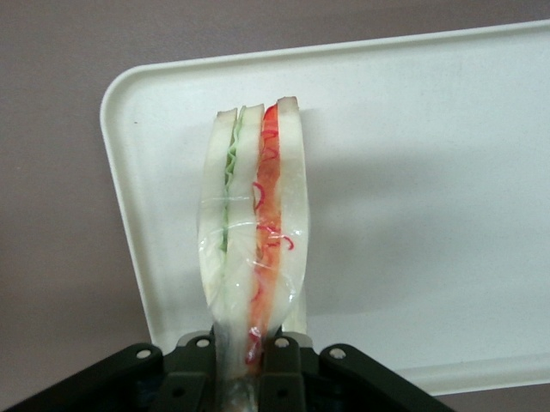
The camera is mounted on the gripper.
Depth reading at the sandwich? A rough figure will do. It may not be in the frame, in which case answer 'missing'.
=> 13 centimeters
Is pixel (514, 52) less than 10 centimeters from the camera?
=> nope
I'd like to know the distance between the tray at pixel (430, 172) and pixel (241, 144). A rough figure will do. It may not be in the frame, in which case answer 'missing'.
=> 15 centimeters
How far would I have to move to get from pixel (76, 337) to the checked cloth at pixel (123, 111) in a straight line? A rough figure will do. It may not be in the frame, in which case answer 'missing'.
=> missing
